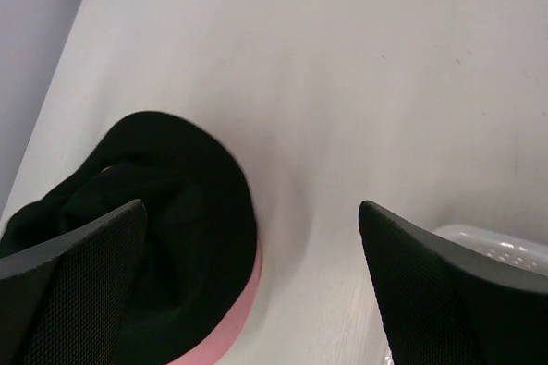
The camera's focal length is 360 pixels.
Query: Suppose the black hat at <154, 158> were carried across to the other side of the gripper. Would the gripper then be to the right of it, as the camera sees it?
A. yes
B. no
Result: B
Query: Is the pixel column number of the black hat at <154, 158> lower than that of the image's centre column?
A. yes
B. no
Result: A
